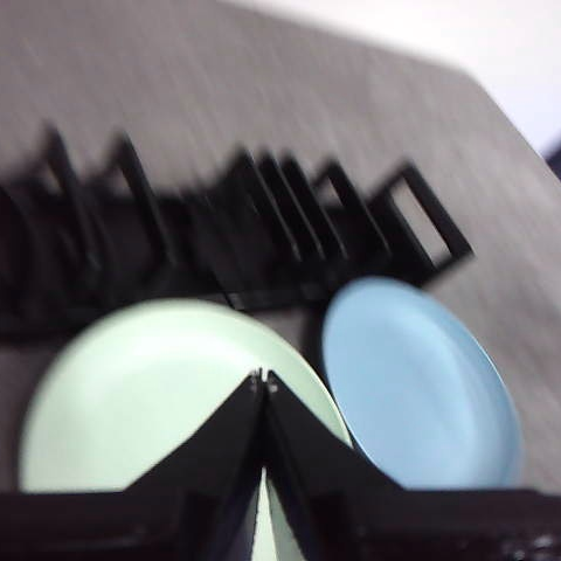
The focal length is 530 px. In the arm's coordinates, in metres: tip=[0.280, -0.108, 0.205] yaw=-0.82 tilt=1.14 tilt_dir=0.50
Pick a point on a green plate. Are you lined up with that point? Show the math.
Green plate: at (138, 382)
Spot straight below the gripper: below the image
Gap right in the image ≈ 0.013 m
Gap up in the image ≈ 0.112 m
Image right, in the arm's axes = (cos(yaw), sin(yaw)) = (cos(-0.82), sin(-0.82)) = (0.682, -0.731)
Image up, in the arm's axes = (-sin(yaw), cos(yaw)) = (0.731, 0.682)
Move = gap right × image right + gap up × image up = 0.013 × (0.682, -0.731) + 0.112 × (0.731, 0.682) = (0.091, 0.067) m
Target = tip + move = (0.280, -0.108) + (0.091, 0.067) = (0.371, -0.041) m
Distance to move = √(0.091² + 0.067²) = 0.113 m
Lined up (within 0.02 m)? 0.113 ≥ 0.02, so no
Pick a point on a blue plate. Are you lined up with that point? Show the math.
Blue plate: at (423, 400)
Spot straight below the gripper: below the image
Gap right in the image ≈ 0.255 m
Gap up in the image ≈ 0.162 m
Image right, in the arm's axes = (cos(yaw), sin(yaw)) = (cos(-0.82), sin(-0.82)) = (0.682, -0.731)
Image up, in the arm's axes = (-sin(yaw), cos(yaw)) = (0.731, 0.682)
Move = gap right × image right + gap up × image up = 0.255 × (0.682, -0.731) + 0.162 × (0.731, 0.682) = (0.292, -0.076) m
Target = tip + move = (0.280, -0.108) + (0.292, -0.076) = (0.572, -0.184) m
Distance to move = √(0.292² + (-0.076)²) = 0.302 m
Lined up (within 0.02 m)? 0.302 ≥ 0.02, so no
